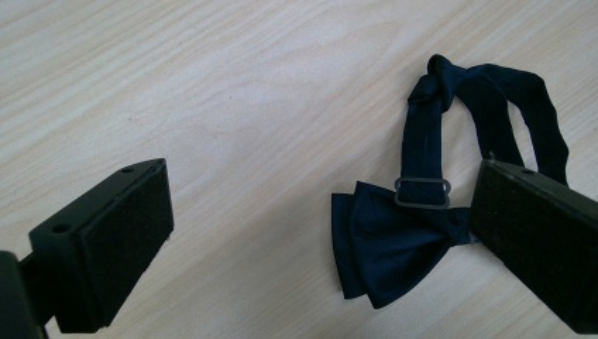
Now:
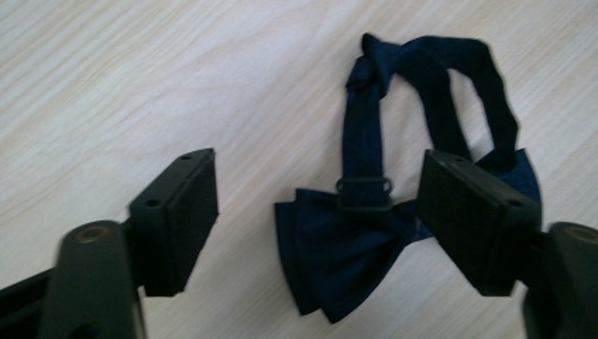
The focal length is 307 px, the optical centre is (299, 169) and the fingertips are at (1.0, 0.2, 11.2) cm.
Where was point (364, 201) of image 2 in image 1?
[421, 199]
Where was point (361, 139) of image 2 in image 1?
[423, 144]
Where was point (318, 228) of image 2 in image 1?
[372, 219]
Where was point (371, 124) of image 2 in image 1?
[433, 133]
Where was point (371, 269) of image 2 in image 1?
[417, 264]
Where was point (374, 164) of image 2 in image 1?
[434, 167]
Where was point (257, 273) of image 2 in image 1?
[307, 256]
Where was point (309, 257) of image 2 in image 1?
[361, 245]
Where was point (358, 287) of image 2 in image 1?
[404, 279]
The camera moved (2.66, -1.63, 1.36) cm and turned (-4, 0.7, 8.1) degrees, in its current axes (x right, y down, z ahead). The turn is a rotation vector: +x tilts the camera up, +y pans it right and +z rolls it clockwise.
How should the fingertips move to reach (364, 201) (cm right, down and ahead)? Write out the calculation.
Match in image 1: (421, 199)
Lens distortion: small
With the camera's turn undone = (421, 199) rotated by (4, -0.7, -8.1) degrees = (418, 160)
Parallax in x = 418 - 364 = 54 px
Pixels from centre = 418 - 299 = 119 px
Depth = (focal length · move right - pixels from centre · move ahead) / parallax = (307 · 2.66 - 119 · 1.36) / 54 = (816.62 - 161.84) / 54 = 654.78 / 54 = 12.1 cm
Right of the camera = (x - centre x) · depth / focal length = (364 - 299) · 12.1 / 307 = 2.6 cm
Down from the camera = (y - centre y) · depth / focal length = (201 - 169) · 12.1 / 307 = 1.3 cm
From the fingertips = (right, down, depth) - fingertips = (2.6, 1.3, 12.1) - (1.0, 0.2, 11.2) = (1.6, 1.1, 0.9) cm
Would closing now pinch that exact spot? maybe
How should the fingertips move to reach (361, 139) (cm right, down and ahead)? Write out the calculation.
Match in image 1: (423, 144)
Lens distortion: small
With the camera's turn undone = (423, 144) rotated by (4, -0.7, -8.1) degrees = (414, 105)
Parallax in x = 414 - 361 = 53 px
Pixels from centre = 414 - 299 = 115 px
Depth = (focal length · move right - pixels from centre · move ahead) / parallax = (307 · 2.66 - 115 · 1.36) / 53 = (816.62 - 156.4) / 53 = 660.22 / 53 = 12.5 cm
Right of the camera = (x - centre x) · depth / focal length = (361 - 299) · 12.5 / 307 = 2.5 cm
Down from the camera = (y - centre y) · depth / focal length = (139 - 169) · 12.5 / 307 = -1.2 cm
From the fingertips = (right, down, depth) - fingertips = (2.5, -1.2, 12.5) - (1.0, 0.2, 11.2) = (1.5, -1.4, 1.3) cm
Would closing now pinch that exact spot? no
